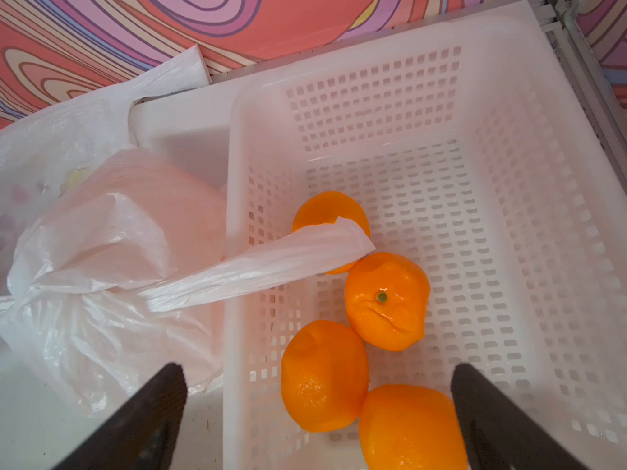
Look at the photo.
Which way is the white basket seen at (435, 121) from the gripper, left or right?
Right.
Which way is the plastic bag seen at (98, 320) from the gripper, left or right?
Left.
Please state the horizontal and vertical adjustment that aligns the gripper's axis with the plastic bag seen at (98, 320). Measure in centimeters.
Left 13.6 cm; down 5.4 cm.
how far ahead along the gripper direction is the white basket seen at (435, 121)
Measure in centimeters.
27.6 cm.
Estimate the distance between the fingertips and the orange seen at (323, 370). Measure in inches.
5.6 in.
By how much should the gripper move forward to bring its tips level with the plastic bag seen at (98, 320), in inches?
2.9 in.
